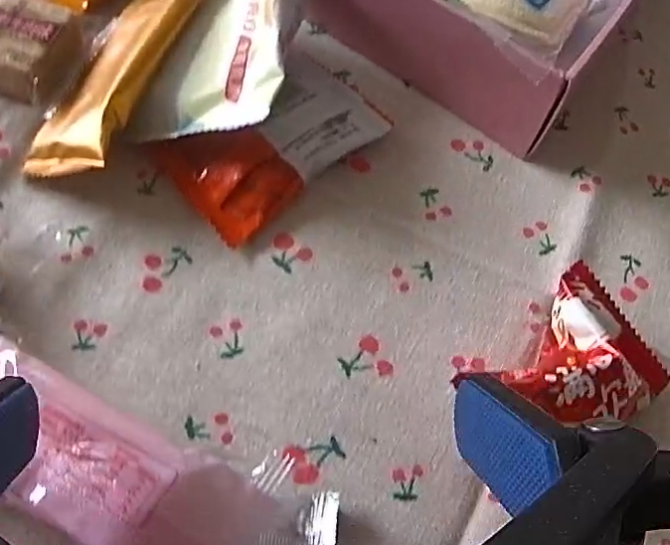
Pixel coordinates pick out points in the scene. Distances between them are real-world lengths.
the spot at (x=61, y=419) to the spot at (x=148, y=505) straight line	0.031 m.
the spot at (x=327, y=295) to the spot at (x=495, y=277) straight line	0.056 m.
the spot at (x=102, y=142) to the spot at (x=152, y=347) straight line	0.067 m.
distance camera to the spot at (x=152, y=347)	0.214 m.
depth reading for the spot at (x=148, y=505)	0.159 m.
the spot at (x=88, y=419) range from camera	0.171 m.
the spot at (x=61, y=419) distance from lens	0.169 m.
